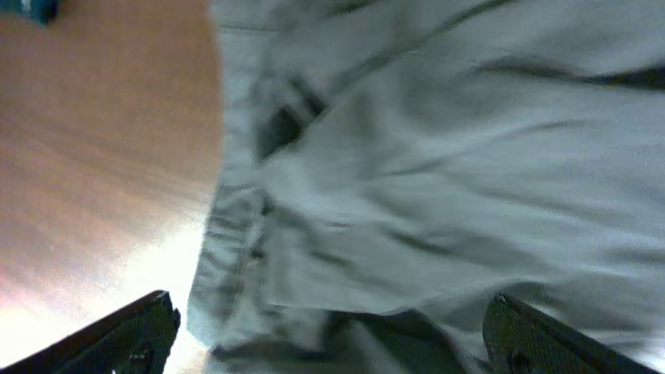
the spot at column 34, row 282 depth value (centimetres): 45
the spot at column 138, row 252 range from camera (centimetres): 36
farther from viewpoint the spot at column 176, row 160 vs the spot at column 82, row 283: spot at column 82, row 283
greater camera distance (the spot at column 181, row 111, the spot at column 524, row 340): spot at column 181, row 111
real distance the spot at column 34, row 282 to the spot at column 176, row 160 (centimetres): 32
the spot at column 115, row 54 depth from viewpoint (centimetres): 33
